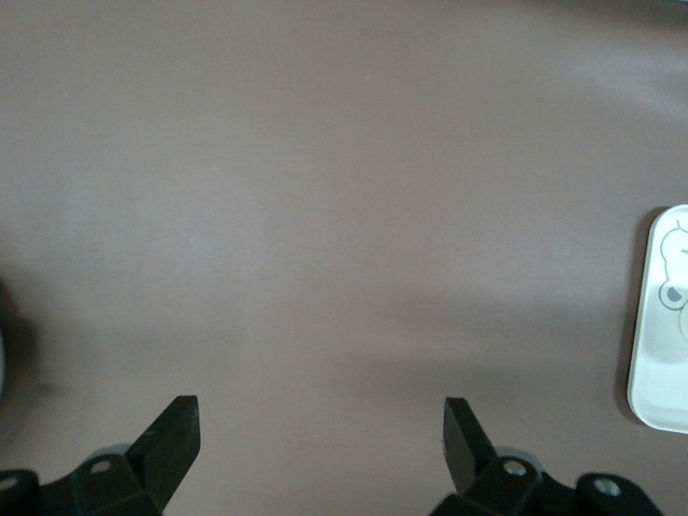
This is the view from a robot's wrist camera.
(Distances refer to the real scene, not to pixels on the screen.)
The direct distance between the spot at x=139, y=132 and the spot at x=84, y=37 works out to 110 millimeters.
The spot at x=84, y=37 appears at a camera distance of 410 millimeters.
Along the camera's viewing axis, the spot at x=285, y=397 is 406 millimeters out.
